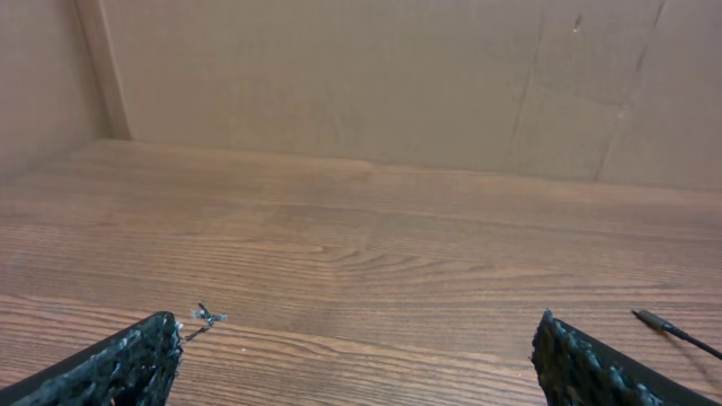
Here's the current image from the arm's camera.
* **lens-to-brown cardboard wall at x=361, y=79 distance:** 572 mm
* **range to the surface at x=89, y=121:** 658 mm
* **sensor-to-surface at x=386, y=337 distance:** 305 mm
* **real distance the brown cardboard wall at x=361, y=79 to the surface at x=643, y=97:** 417 mm
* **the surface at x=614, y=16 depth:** 491 mm
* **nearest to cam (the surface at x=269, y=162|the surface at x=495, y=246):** The surface at x=495, y=246
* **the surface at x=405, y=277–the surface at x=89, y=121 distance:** 649 mm
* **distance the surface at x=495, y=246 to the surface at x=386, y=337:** 190 mm
